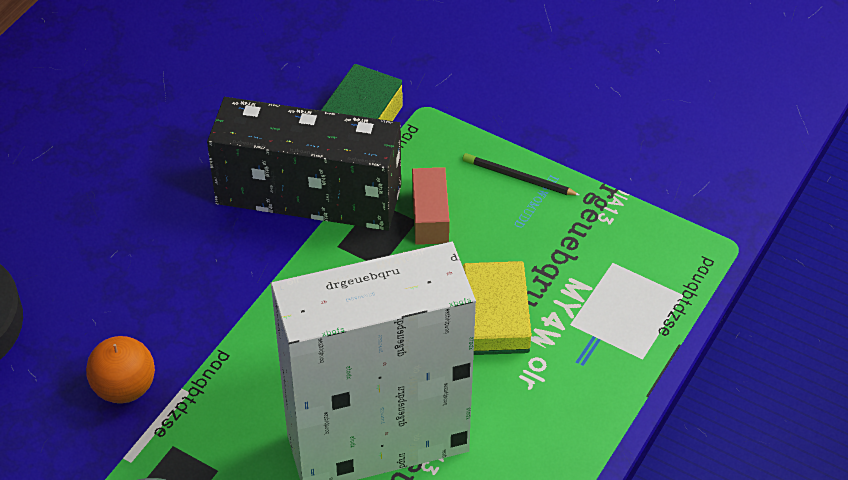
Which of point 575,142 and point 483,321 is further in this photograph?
point 575,142

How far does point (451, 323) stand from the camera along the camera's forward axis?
1.367 meters

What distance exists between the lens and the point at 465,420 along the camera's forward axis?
4.873 ft

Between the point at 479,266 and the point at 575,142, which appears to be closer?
the point at 479,266

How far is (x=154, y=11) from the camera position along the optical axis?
189.1 centimetres

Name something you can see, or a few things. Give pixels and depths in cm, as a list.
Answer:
- box (376, 363): 138.0 cm
- block (430, 205): 166.5 cm

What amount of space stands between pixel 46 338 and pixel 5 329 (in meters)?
0.046

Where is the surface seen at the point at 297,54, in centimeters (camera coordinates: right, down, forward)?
(-13.8, -20.2, 184.8)

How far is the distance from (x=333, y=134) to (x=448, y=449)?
33.5 centimetres

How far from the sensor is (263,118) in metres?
1.657

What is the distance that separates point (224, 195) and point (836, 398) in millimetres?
1052

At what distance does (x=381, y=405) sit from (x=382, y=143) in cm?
31.1

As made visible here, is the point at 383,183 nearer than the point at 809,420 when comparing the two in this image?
Yes

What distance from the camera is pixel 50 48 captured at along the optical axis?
185.3cm

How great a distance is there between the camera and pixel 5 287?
160.1 centimetres

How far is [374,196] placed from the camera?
1.653 meters

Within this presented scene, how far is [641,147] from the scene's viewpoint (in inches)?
69.43

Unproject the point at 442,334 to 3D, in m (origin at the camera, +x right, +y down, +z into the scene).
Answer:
(0.015, 0.076, 1.376)
